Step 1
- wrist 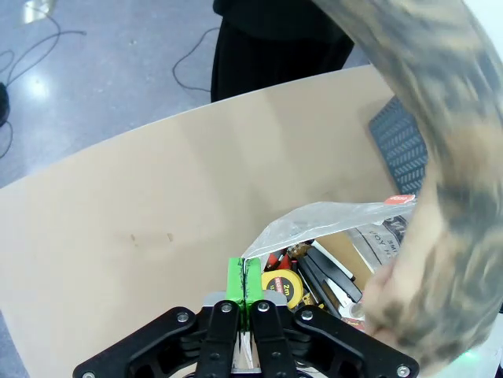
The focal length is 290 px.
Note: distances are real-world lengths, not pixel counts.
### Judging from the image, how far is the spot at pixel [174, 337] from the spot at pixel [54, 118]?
Approximately 172.2cm

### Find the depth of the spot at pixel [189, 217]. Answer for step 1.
Approximately 33.2cm

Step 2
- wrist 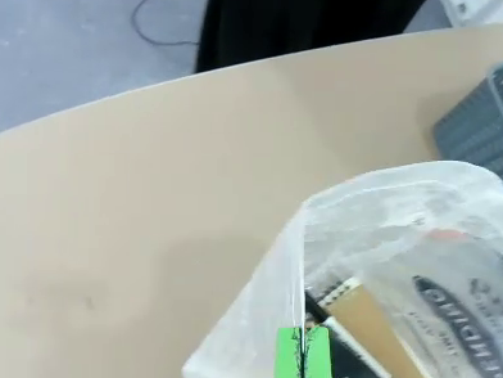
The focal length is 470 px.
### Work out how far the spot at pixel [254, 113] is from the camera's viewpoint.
Approximately 47.9cm

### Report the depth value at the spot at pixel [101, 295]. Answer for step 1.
Approximately 29.8cm

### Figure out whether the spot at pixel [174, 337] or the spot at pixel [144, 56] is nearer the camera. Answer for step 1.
The spot at pixel [174, 337]

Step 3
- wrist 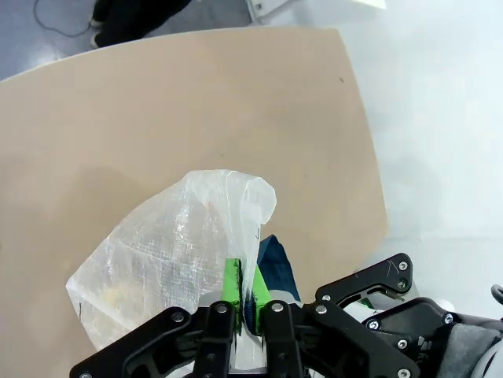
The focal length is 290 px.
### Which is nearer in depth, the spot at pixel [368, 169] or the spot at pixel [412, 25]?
The spot at pixel [368, 169]

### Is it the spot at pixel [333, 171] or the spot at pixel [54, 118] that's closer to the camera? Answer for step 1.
The spot at pixel [333, 171]

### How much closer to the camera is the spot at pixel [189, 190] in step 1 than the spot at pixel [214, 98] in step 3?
8.6cm

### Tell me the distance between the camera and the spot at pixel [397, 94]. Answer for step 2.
Approximately 51.6cm

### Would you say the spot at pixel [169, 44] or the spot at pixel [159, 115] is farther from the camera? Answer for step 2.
The spot at pixel [169, 44]

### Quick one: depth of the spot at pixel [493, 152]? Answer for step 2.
Approximately 41.2cm

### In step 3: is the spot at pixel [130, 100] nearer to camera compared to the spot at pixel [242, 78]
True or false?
True

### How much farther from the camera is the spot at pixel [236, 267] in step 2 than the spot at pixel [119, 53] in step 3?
10.0cm

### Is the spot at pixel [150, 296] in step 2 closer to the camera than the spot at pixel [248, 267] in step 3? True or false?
False

